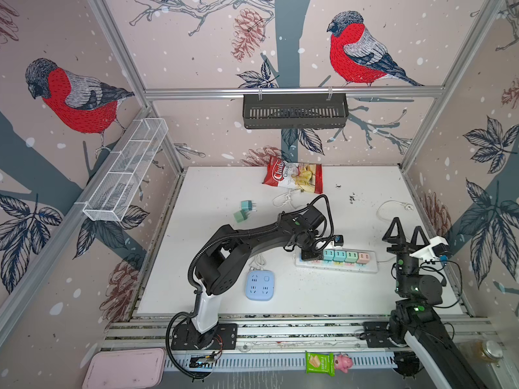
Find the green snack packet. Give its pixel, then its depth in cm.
(315, 363), 69.0 cm
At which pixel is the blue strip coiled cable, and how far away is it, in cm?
(254, 265), 88.8 cm
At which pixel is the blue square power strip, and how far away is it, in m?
(259, 286), 0.826 m
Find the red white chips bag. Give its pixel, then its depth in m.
(308, 178), 1.153 m
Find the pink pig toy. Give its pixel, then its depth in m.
(342, 362), 0.682 m
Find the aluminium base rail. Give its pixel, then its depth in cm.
(262, 347), 73.3 cm
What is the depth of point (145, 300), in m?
0.836
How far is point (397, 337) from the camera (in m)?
0.672
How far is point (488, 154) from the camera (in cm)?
73.4
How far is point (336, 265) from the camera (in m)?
0.870
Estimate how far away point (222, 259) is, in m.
0.519
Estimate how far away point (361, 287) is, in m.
0.855
